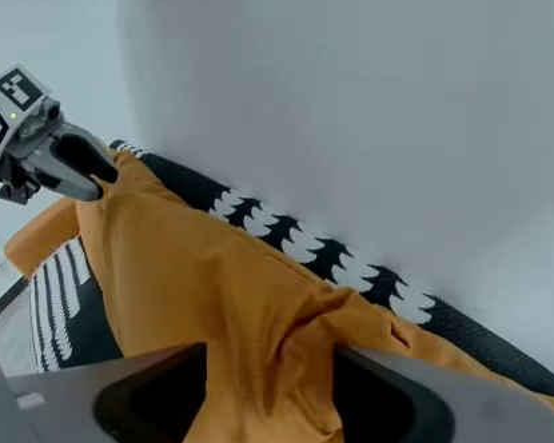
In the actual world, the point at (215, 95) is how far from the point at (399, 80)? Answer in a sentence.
The real-world distance between the point at (215, 95) and the point at (399, 80) is approximately 22.9 centimetres.
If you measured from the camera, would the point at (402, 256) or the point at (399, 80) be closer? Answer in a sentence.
Comparing the point at (402, 256) with the point at (399, 80), the nearer to the camera is the point at (399, 80).
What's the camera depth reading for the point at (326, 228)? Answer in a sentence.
The distance between the lens and the point at (326, 228) is 23.3 centimetres.
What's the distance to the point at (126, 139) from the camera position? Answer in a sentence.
In this image, the depth of the point at (126, 139) is roughly 53.6 centimetres.
